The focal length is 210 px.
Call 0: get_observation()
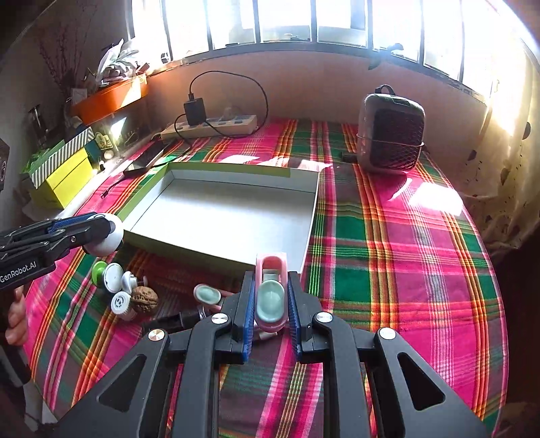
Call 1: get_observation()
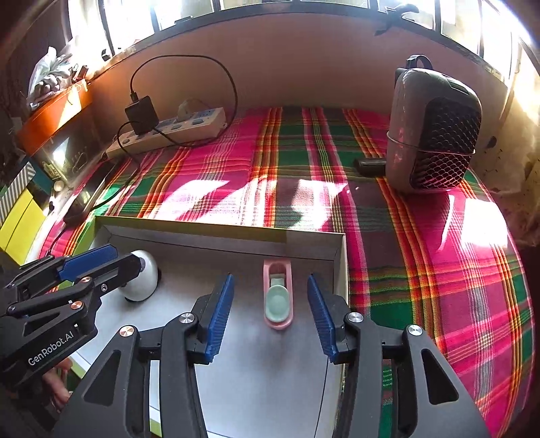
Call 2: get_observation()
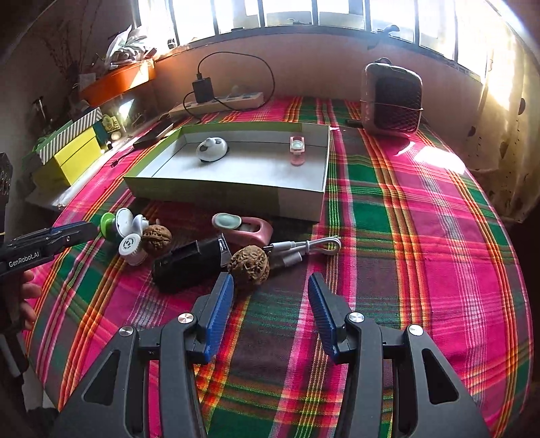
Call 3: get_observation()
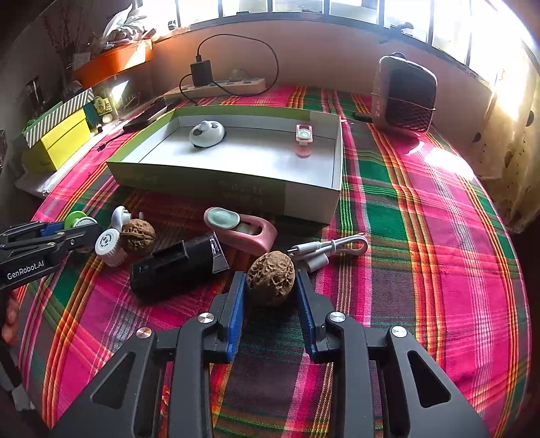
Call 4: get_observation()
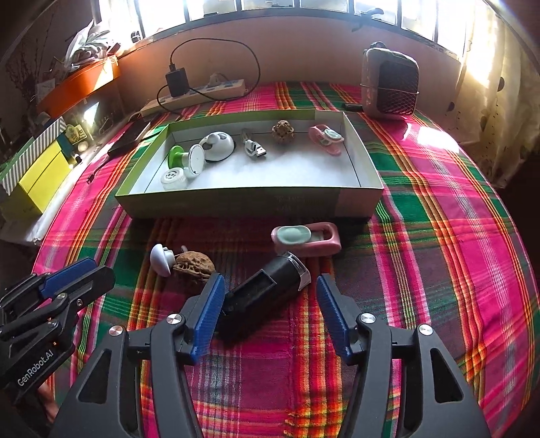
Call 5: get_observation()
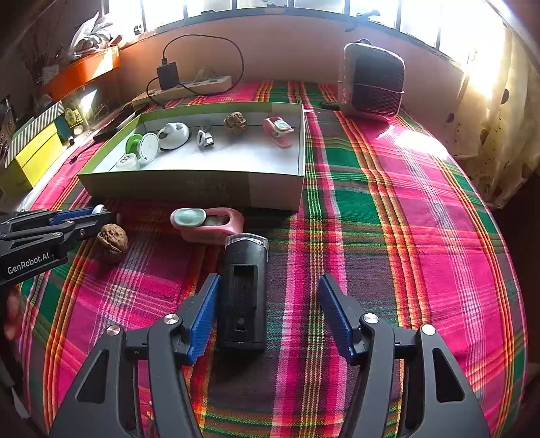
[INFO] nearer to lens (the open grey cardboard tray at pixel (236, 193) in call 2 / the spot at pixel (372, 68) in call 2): The open grey cardboard tray at pixel (236, 193) in call 2
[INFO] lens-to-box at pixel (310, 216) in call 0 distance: 24.4 centimeters
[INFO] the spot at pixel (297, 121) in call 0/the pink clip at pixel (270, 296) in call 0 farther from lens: The spot at pixel (297, 121) in call 0
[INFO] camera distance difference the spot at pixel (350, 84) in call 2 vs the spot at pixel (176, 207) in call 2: 21.1 centimeters
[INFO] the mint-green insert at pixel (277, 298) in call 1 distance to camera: 11.6 centimeters
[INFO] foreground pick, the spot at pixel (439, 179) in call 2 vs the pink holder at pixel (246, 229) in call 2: The pink holder at pixel (246, 229) in call 2
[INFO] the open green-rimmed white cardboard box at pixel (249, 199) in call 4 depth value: 15.7 centimeters
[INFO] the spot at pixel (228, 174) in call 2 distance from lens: 24.5 centimeters
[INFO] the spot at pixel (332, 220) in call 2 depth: 18.4 centimeters
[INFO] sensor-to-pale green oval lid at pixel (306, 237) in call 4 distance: 13.5 centimeters
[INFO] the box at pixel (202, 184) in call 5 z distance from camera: 14.7 centimeters
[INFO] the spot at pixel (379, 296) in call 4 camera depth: 12.7 centimeters
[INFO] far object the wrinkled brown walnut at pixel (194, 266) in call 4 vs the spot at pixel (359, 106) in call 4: The spot at pixel (359, 106) in call 4
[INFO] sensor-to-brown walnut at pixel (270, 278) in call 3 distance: 10.2 centimeters
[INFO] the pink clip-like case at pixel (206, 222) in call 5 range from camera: 13.0 centimeters
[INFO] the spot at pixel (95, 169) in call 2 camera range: 35.5 centimeters
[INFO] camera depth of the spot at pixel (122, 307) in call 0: 15.4 centimeters
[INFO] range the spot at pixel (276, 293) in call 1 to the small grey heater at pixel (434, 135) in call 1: 17.9 centimeters
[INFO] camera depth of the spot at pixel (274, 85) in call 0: 44.4 centimeters
